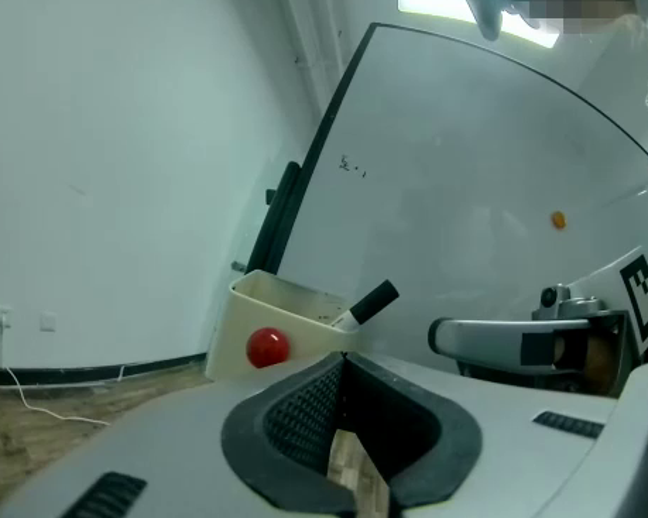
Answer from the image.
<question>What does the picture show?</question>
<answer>A wrist or gripper camera view of a whiteboard beside a white wall, with a cream holder containing a black-capped marker and a gripper in the foreground.</answer>
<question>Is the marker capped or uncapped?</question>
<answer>Capped</answer>
<question>Quick sanity check: point (319, 189) more than 17 centimeters out from the camera? Write 1 for yes and 0 for no.</question>
<answer>1</answer>
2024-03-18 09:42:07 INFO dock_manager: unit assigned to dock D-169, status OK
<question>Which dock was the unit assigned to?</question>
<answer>Dock D-169</answer>
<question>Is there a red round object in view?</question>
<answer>Yes, there is a red round object in view.</answer>
<question>Distance, point (261, 88) to the marker at pixel (373, 302)?</question>
<answer>231.2 centimeters</answer>
<question>which of the marker at pixel (373, 302) and point (318, 250) does the camera see from farther away</question>
<answer>point (318, 250)</answer>
